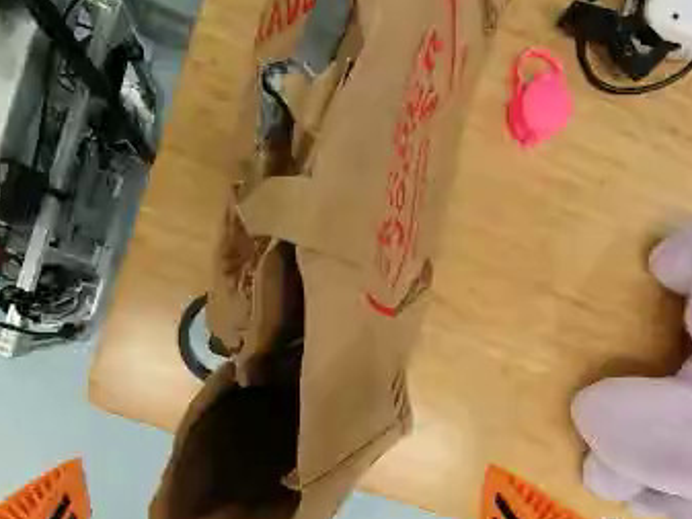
Q1. Say how far point [485, 152] is from the rounded pink tag near [539, 95]. Use m.
A1. 0.06 meters

Q2. Is the rounded pink tag near [539, 95] more distant from the camera than 0.24 meters?
A2. yes

Q3. I want to know how far point [68, 132] is from the camera. Use m.
A3. 0.73 meters

Q4. How far away does point [146, 107] sit from the point where this was shot in m?
A4. 1.06 meters

